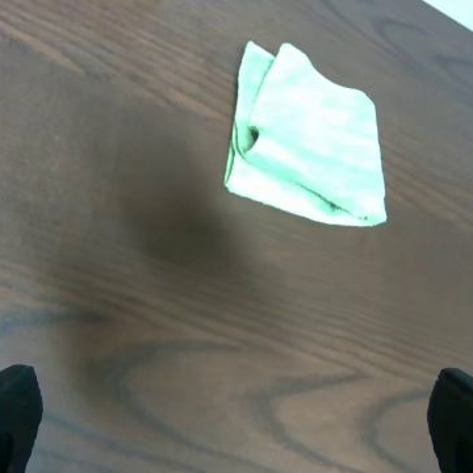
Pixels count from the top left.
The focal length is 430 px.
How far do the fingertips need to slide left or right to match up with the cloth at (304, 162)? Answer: right by 6.1 cm
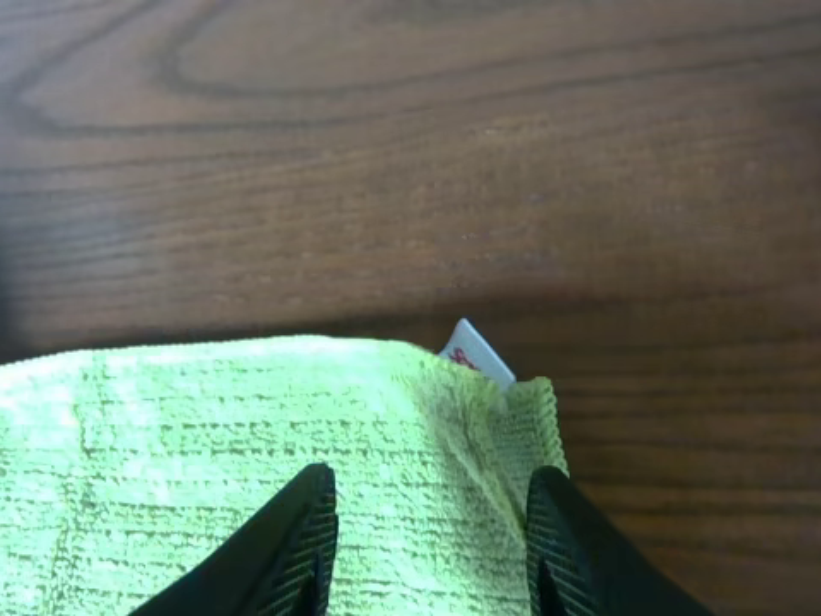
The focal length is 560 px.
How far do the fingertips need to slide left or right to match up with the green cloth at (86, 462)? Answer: left by 10.7 cm
